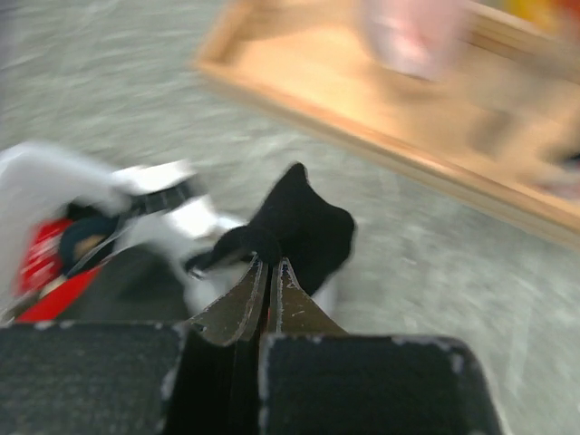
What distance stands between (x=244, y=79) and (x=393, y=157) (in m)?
0.199

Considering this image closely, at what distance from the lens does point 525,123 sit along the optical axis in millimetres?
456

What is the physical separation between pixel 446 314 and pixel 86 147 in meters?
0.492

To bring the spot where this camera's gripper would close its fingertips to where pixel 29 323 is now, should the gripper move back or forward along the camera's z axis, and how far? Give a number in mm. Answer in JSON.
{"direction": "back", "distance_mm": 115}

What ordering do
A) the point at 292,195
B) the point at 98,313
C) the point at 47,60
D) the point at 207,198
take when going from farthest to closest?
the point at 47,60
the point at 207,198
the point at 98,313
the point at 292,195

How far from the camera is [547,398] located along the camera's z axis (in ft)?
1.260

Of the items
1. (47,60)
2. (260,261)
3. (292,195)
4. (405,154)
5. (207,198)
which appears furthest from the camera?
(47,60)

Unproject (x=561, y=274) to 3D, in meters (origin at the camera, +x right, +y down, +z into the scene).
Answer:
(0.323, 0.064, 0.415)

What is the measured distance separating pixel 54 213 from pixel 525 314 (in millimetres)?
549

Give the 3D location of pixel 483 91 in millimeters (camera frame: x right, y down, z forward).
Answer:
(259, -171, 467)

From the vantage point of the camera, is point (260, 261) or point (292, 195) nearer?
point (260, 261)

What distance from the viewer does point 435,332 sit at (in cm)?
40.1

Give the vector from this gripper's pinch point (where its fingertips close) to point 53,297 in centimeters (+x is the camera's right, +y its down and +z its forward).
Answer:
(-21.4, 5.5, 17.9)

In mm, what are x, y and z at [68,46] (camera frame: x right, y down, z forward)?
(-311, -244, 495)

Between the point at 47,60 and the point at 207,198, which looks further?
the point at 47,60

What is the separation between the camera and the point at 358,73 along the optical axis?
1.557ft

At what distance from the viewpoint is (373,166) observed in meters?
0.449

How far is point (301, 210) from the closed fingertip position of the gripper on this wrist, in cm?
4.1

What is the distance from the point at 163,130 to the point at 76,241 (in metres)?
0.180

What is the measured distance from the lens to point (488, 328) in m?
0.402

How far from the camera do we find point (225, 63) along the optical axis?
45.9 cm

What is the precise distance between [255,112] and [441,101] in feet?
0.808

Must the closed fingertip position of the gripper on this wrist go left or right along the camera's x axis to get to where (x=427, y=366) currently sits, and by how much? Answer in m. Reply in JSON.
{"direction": "right", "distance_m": 0.018}

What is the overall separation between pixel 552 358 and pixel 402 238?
209mm

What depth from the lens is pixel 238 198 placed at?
44.0 cm

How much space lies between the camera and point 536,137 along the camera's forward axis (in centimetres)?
45.1

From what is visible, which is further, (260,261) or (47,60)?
(47,60)
